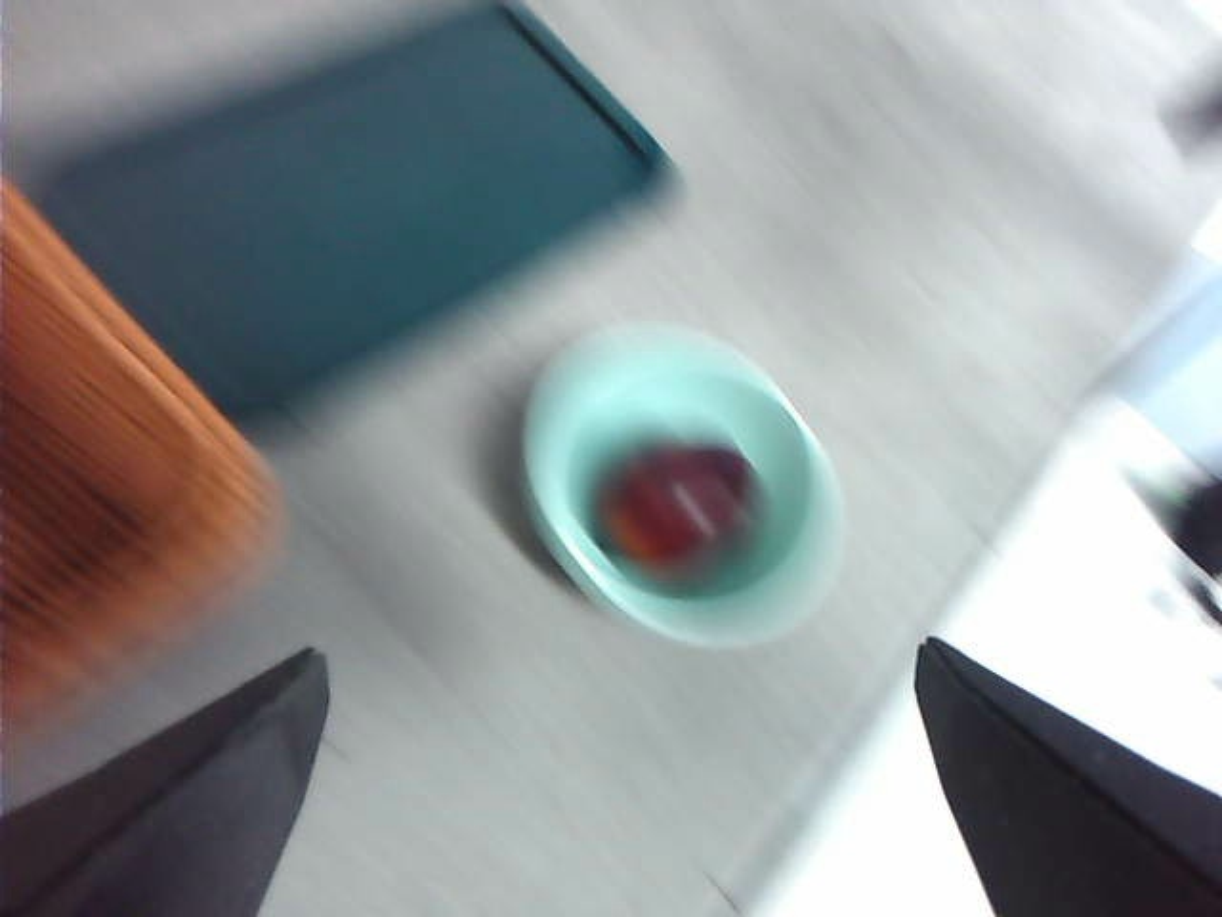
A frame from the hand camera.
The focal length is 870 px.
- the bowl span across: 0.163 metres
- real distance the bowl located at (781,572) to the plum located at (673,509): 0.054 metres
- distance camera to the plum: 0.330 metres
